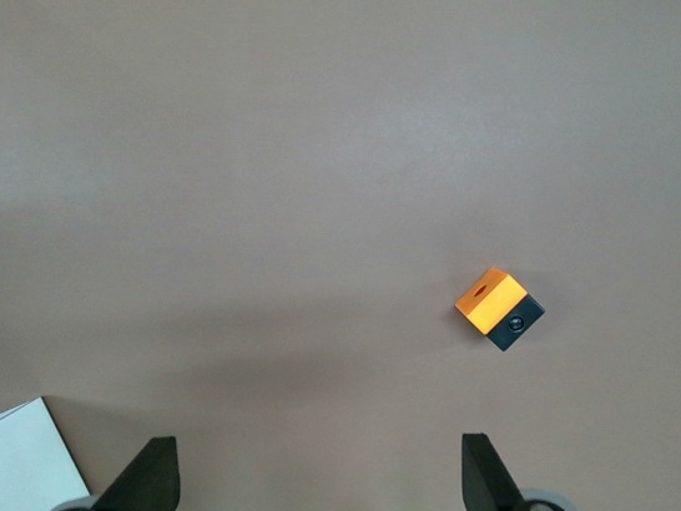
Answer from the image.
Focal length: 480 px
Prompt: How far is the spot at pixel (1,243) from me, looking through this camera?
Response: 66.0 cm.

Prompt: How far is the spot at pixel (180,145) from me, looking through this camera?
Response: 63.8 cm.

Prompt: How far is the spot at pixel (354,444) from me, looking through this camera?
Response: 67.0 cm.

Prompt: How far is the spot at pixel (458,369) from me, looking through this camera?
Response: 65.3 cm.

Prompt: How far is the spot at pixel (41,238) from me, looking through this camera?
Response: 65.7 cm.

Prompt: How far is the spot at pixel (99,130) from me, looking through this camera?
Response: 64.0 cm.

